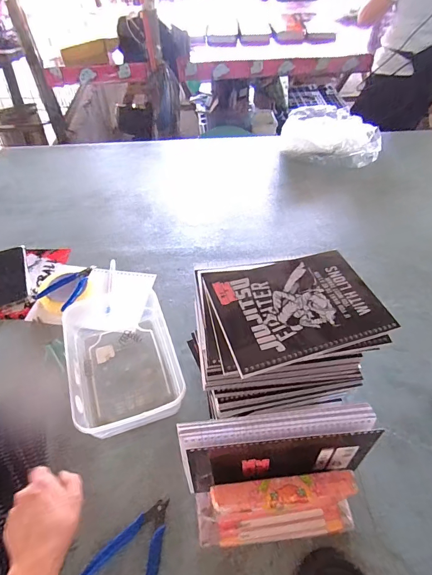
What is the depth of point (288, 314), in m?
0.441
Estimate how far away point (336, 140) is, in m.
1.046
